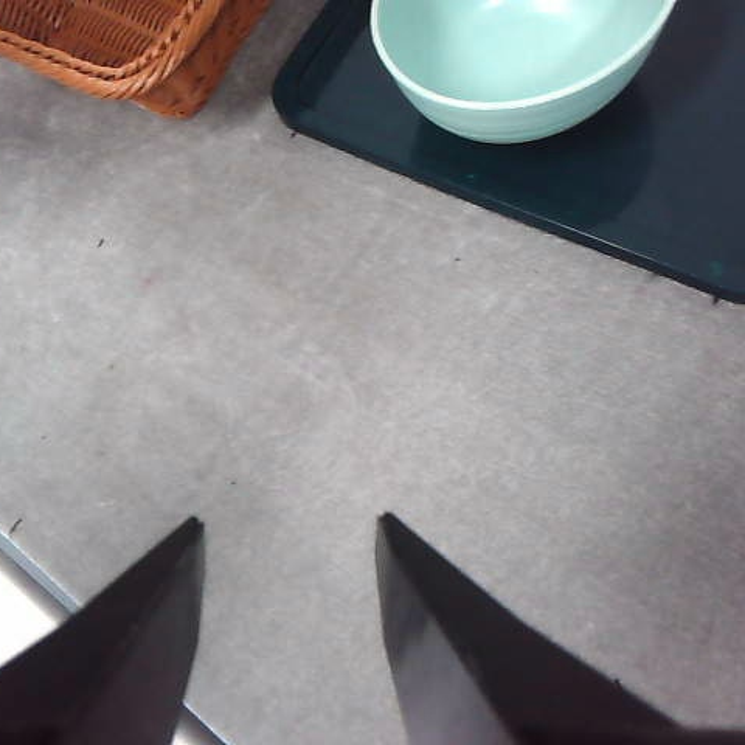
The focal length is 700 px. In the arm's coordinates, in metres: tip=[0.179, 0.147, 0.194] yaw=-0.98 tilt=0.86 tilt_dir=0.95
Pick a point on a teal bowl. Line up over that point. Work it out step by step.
Teal bowl: pixel (497, 70)
Going straight down, the gripper lands at: (452, 618)
Error right in the image ≈ 0.045 m
Error up in the image ≈ 0.245 m
Image right, in the arm's axes = (cos(yaw), sin(yaw)) = (cos(-0.98), sin(-0.98)) = (0.557, -0.830)
Image up, in the arm's axes = (-sin(yaw), cos(yaw)) = (0.830, 0.557)
Move = error right × image right + error up × image up = 0.045 × (0.557, -0.830) + 0.245 × (0.830, 0.557) = (0.228, 0.099) m
Goal = tip + move = (0.179, 0.147) + (0.228, 0.099) = (0.407, 0.246) m
Length of the move = √(0.228² + 0.099²) = 0.249 m
Lined up already (within 0.02 m)? 0.249 ≥ 0.02, so no
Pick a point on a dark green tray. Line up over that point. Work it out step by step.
Dark green tray: pixel (658, 182)
Going straight down, the gripper lands at: (452, 618)
Error right in the image ≈ 0.102 m
Error up in the image ≈ 0.172 m
Image right, in the arm's axes = (cos(yaw), sin(yaw)) = (cos(-0.98), sin(-0.98)) = (0.557, -0.830)
Image up, in the arm's axes = (-sin(yaw), cos(yaw)) = (0.830, 0.557)
Move = error right × image right + error up × image up = 0.102 × (0.557, -0.830) + 0.172 × (0.830, 0.557) = (0.200, 0.011) m
Goal = tip + move = (0.179, 0.147) + (0.200, 0.011) = (0.379, 0.158) m
Length of the move = √(0.200² + 0.011²) = 0.200 m
Lined up already (within 0.02 m)? 0.200 ≥ 0.02, so no
